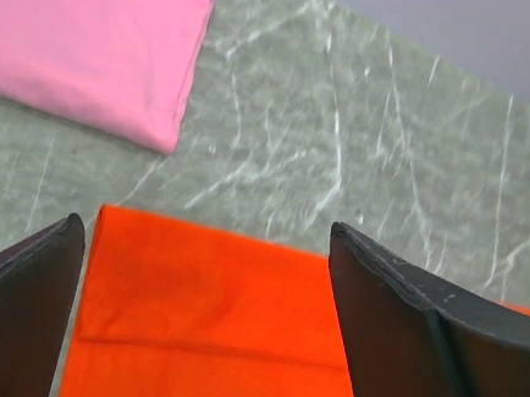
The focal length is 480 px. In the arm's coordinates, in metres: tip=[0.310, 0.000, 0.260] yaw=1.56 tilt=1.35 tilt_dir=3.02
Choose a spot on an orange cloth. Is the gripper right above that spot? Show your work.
Orange cloth: at (208, 357)
Spot straight below the gripper: (73, 324)
Gap right in the picture ≈ 0.107 m
Gap up in the picture ≈ -0.018 m
Picture right, in the arm's axes = (cos(yaw), sin(yaw)) = (cos(1.56), sin(1.56)) = (0.011, 1.000)
Picture up, in the arm's axes = (-sin(yaw), cos(yaw)) = (-1.000, 0.011)
Move = gap right * picture right + gap up * picture up = 0.107 * (0.011, 1.000) + (-0.018) * (-1.000, 0.011) = (0.019, 0.107) m
New position = tip + move = (0.310, 0.000) + (0.019, 0.107) = (0.329, 0.107) m
Length of the move = sqrt(0.019^2 + 0.107^2) = 0.109 m
Lined up (within 0.02 m)? 0.109 >= 0.02, so no
